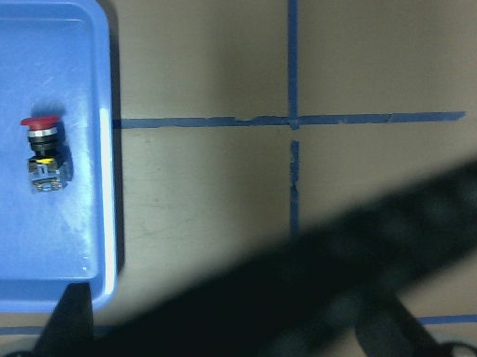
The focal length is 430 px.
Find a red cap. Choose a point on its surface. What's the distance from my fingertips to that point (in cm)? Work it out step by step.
Where the fingertips would meet: at (220, 289), depth ≈ 16.0 cm
Red cap: at (44, 122), depth ≈ 43.7 cm
Ahead = object depth - fingertip depth = 43.7 - 16.0 = 27.7 cm
Right of the fingertips ≈ -15.6 cm
Down from the fingertips ≈ -6.9 cm
Total distance = √(ahead² + right² + down²) = √(27.7² + (-15.6)² + (-6.9)²) = 32.5 cm
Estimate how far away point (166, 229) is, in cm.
48.2
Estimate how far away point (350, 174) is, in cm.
47.5
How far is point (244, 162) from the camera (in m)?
0.471
